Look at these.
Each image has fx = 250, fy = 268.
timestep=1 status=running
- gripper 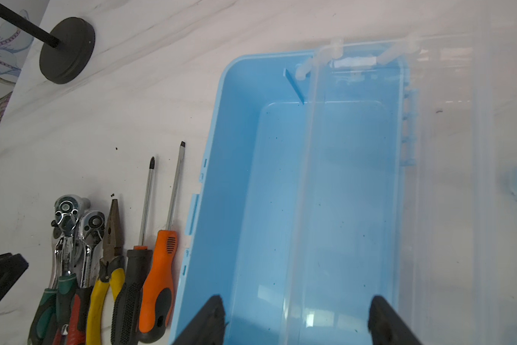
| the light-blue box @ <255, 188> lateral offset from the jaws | left: 38 mm |
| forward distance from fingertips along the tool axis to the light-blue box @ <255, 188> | 166 mm |
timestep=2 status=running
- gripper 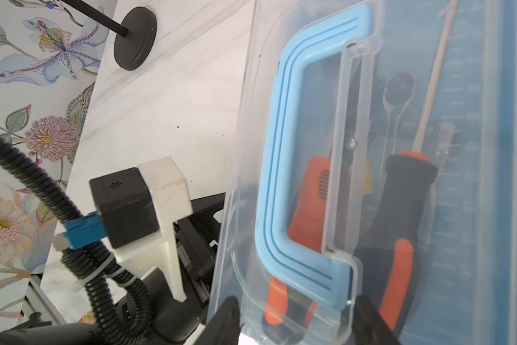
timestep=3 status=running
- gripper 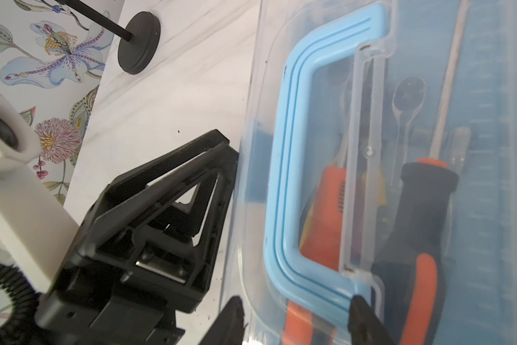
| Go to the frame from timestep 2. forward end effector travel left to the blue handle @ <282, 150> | 59 mm |
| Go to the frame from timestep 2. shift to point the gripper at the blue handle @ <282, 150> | left: 4 mm; up: 36 mm |
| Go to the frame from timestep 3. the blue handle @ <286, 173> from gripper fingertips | 62 mm |
